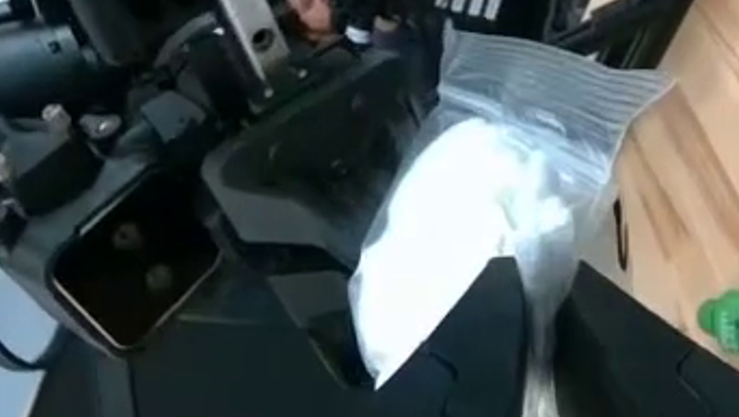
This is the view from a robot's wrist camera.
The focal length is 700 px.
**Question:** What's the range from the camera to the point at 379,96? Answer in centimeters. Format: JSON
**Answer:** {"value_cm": 18.7}

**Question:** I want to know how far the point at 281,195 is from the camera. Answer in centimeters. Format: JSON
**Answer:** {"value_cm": 17.9}

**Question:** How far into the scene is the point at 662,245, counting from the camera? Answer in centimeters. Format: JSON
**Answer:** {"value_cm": 49.9}

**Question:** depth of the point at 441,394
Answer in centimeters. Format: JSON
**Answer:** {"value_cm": 6.6}

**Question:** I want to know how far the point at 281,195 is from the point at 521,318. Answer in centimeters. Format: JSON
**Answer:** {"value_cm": 10.6}

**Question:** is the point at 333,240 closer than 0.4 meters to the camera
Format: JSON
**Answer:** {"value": true}

